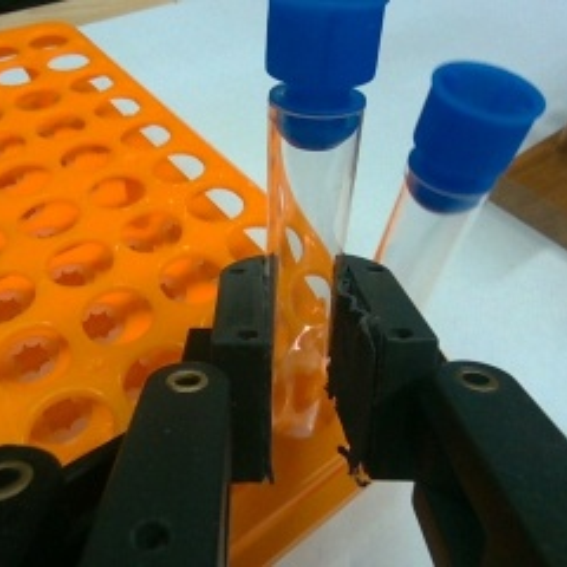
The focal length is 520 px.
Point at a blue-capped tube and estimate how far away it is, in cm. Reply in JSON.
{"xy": [483, 107], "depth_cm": 7.3}
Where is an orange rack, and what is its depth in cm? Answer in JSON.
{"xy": [22, 218], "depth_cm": 15.5}
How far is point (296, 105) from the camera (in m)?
0.062
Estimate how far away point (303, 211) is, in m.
0.073
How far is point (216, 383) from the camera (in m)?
0.071
